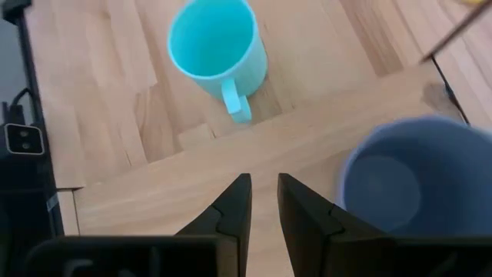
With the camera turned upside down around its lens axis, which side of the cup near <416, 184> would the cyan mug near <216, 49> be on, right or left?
right

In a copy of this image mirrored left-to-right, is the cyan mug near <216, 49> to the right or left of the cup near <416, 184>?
right

